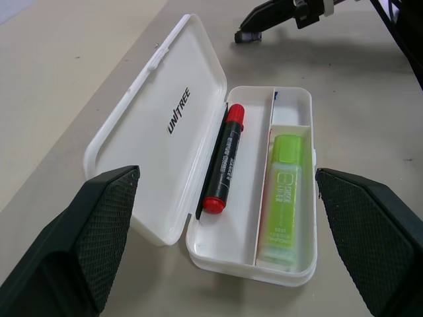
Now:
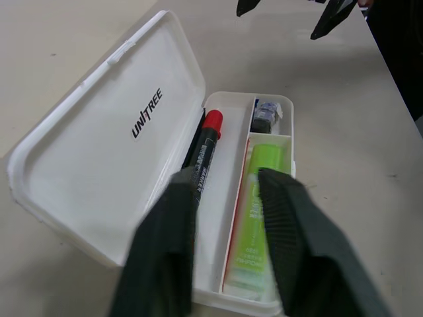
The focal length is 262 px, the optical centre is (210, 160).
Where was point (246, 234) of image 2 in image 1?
[274, 215]
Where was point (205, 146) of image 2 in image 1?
[230, 139]
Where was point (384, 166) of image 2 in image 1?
[400, 150]
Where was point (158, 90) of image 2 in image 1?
[187, 89]
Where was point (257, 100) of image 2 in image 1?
[276, 92]
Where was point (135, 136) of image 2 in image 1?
[171, 132]
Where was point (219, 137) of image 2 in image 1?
[242, 129]
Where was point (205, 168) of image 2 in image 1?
[232, 158]
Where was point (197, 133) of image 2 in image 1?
[222, 127]
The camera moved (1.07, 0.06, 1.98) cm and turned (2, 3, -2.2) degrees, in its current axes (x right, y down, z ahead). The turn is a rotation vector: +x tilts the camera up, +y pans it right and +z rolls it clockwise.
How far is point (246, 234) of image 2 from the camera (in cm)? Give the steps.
Same point in image 1: (274, 215)
Lens distortion: small
Corrected for the turn = (274, 215) rotated by (-2, -3, 2.2) degrees = (258, 226)
Shift in x = 258 − 246 = 12 px
Pixels from centre = 258 − 210 = 48 px
Depth = (focal length × move right − pixels from centre × move ahead) / shift = (262 × 1.07 − 48 × 1.98) / 12 = (280.34 − 95.04) / 12 = 185.3 / 12 = 15.4 cm
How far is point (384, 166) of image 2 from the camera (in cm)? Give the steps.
Same point in image 1: (400, 150)
Lens distortion: too large to triangulate
Depth ≈ 20.5 cm
